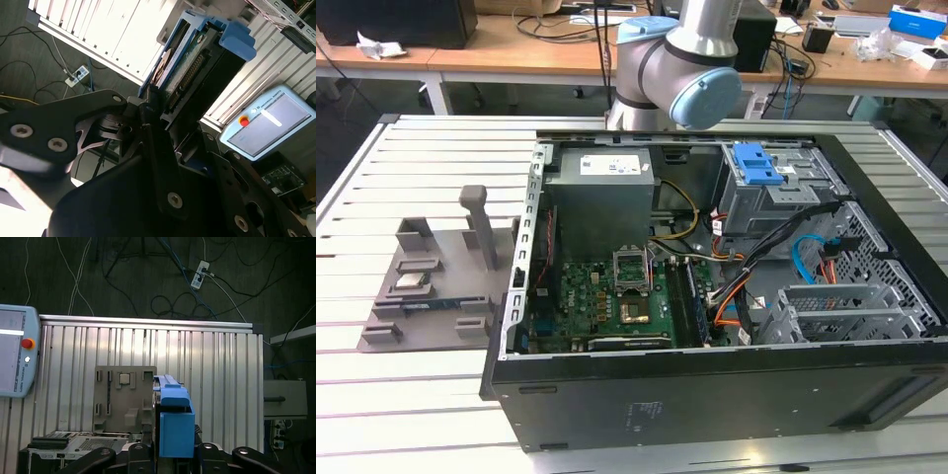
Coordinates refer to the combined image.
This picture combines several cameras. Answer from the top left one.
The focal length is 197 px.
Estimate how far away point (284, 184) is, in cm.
204.0
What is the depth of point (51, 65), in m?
1.567
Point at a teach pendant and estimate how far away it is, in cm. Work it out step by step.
Position in the image: (267, 123)
Opposite edges: (231, 147), (300, 98)
Size in pixels = sqrt((300 - 231)^2 + (147 - 98)^2) = 85 px
Actual size: about 29.9 cm
Distance = focal length * actual size / size in pixels = 197 * 29.9 / 85 = 69.3 cm
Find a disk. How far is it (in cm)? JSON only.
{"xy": [190, 64], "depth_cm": 12.0}
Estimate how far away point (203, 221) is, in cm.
7.0
